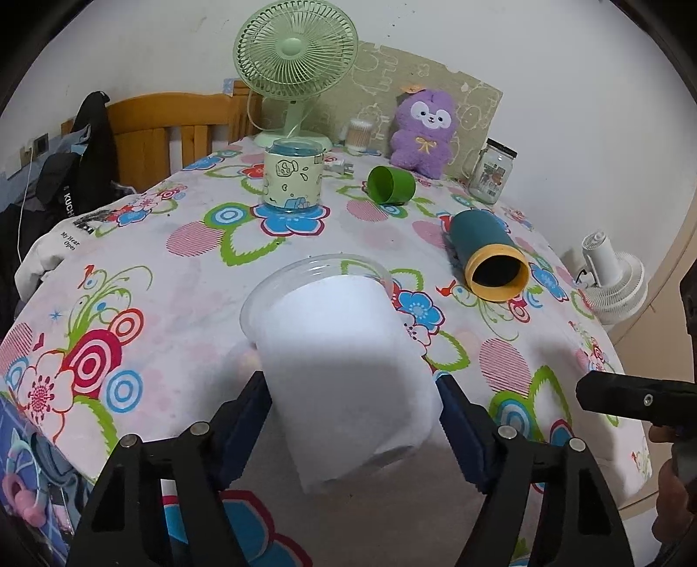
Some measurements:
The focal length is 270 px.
* **depth to the surface at (x=416, y=145):** 47.3 cm
* **the surface at (x=458, y=485) ↔ the surface at (x=361, y=295) distance:** 11.7 cm
* **nearer to lens (the surface at (x=340, y=170) / the surface at (x=286, y=401)):** The surface at (x=286, y=401)
* **measured distance the surface at (x=416, y=145) to the surface at (x=499, y=309):** 41.1 cm
* **line length the surface at (x=431, y=366) to the surface at (x=286, y=401):** 10.8 cm
* **farther item, the surface at (x=431, y=366) vs the surface at (x=458, y=485):** The surface at (x=431, y=366)
* **camera proximity the surface at (x=361, y=295) vs the surface at (x=499, y=309):** The surface at (x=361, y=295)
